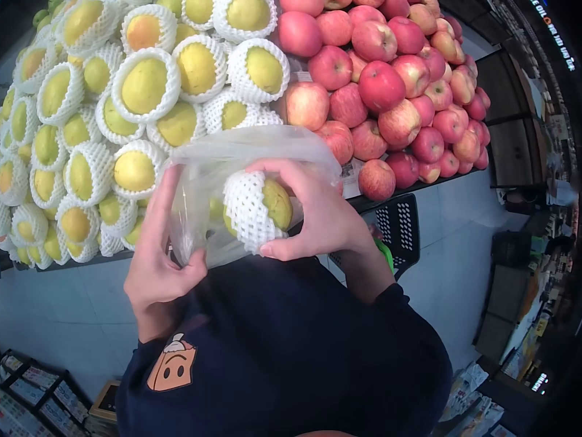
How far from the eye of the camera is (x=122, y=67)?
0.547 feet

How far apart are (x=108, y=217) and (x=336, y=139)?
1.299 feet

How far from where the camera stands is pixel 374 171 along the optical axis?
1.299ft

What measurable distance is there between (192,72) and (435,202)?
222.7 cm

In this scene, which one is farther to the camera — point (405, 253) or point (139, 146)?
point (405, 253)

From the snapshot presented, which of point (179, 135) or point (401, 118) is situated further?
point (401, 118)

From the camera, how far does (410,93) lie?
334 millimetres

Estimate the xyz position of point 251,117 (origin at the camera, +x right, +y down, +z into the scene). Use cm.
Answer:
(-5.7, -15.1, 30.9)

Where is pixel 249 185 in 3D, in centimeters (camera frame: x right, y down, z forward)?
(-4.0, -3.1, 21.2)

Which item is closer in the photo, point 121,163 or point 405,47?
point 121,163

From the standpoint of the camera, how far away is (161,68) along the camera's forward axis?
0.19m

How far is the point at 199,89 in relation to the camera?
9.64 inches

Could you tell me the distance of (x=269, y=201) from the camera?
215mm

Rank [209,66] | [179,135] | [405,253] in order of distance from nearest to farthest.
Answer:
1. [209,66]
2. [179,135]
3. [405,253]

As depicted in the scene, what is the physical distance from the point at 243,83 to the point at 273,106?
5.21 inches

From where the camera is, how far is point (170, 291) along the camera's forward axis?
191 millimetres

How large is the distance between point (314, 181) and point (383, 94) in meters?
0.21

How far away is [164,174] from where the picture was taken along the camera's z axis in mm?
167

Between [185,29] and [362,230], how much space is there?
388mm

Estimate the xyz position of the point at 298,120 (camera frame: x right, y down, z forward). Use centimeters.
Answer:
(1.4, -15.8, 34.0)

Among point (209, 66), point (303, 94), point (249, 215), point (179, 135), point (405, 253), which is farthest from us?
point (405, 253)

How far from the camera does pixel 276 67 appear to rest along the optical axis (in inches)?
10.06

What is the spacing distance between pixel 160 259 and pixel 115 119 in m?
0.22
